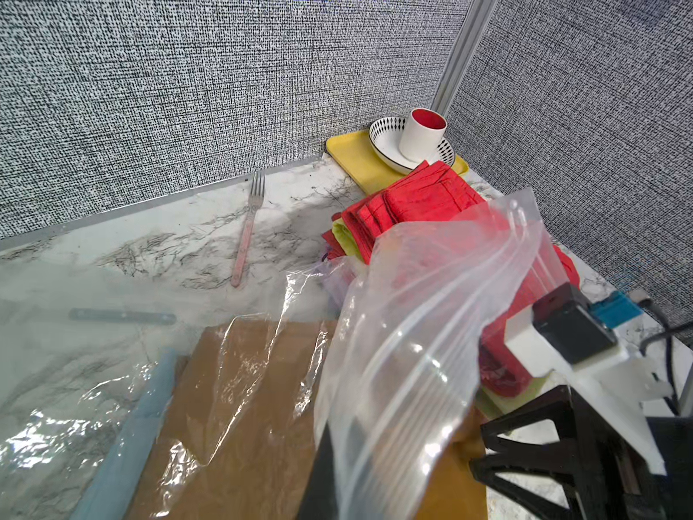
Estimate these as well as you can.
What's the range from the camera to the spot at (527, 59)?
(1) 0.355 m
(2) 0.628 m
2
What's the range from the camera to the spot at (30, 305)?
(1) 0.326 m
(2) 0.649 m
1
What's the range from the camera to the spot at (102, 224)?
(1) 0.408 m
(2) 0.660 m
1
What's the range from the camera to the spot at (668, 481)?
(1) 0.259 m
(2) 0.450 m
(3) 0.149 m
3
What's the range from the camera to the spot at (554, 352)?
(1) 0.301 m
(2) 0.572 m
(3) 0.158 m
3
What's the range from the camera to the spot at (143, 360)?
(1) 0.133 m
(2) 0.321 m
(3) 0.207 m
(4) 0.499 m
2
